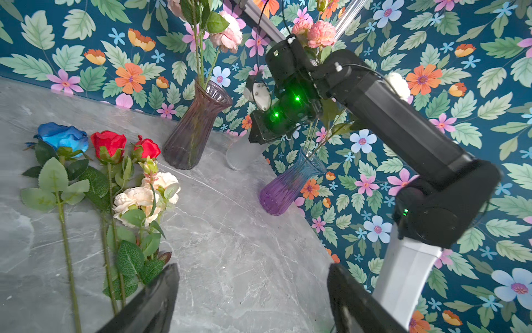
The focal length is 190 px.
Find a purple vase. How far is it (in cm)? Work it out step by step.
Position in the image: (279, 193)
Edges: (282, 174), (300, 193)
Apparent size = √((300 − 282)² + (193 − 174)²) = 26 px
True size ≈ 8.1 cm
Distance from the camera = focal length × true size / apparent size = 190 × 8.1 / 26 = 59.2 cm
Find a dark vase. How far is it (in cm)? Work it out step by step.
Position in the image: (183, 148)
Edges: (177, 168), (217, 85)
Apparent size = √((217 − 177)² + (168 − 85)²) = 92 px
True size ≈ 22.8 cm
Distance from the camera = focal length × true size / apparent size = 190 × 22.8 / 92 = 47.1 cm
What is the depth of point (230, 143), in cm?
78.8
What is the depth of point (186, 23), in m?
0.499
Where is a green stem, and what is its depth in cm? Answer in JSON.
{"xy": [59, 204], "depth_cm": 28.4}
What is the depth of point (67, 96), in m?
0.438
